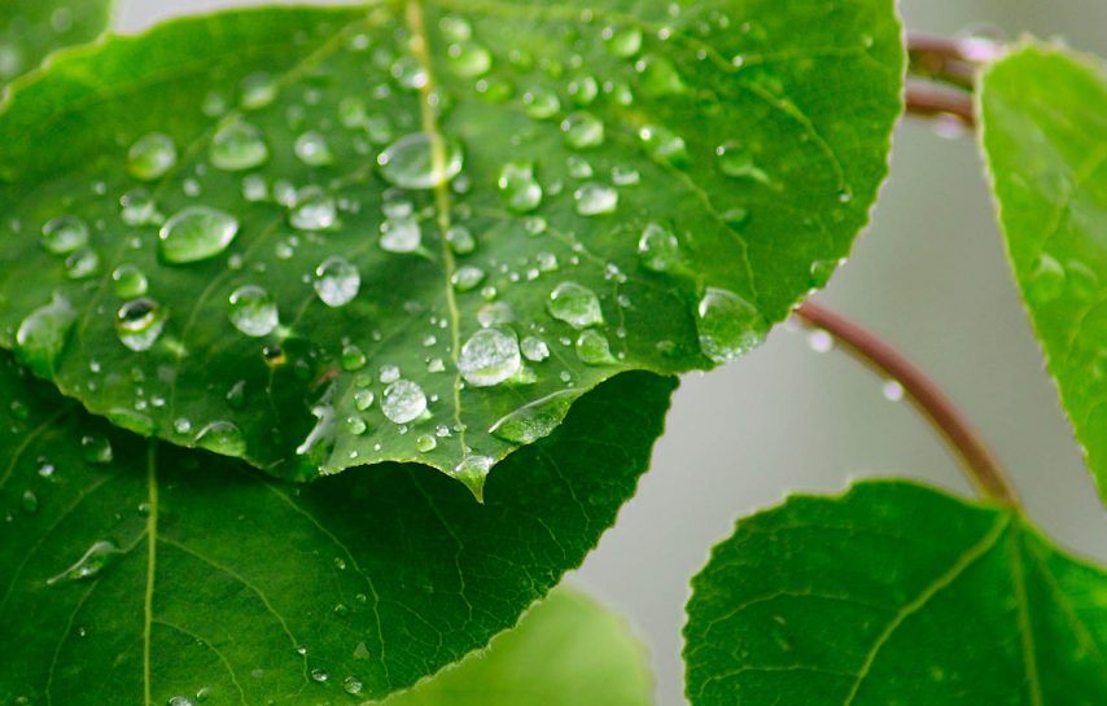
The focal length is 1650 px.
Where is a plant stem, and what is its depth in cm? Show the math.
Location: (920, 399)
Opposite edges: (809, 301), (1016, 495)
Apparent span = sqrt((1016 - 809)**2 + (495 - 301)**2) = 284 px
True span ~ 1.8 cm
Distance from the camera = focal length * true span / apparent span = 1650 * 1.8 / 284 = 10.5 cm
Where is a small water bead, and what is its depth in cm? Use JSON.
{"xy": [420, 161], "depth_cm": 8.9}
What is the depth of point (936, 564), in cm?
9.6
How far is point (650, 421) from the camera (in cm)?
8.6
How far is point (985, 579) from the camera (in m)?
0.097
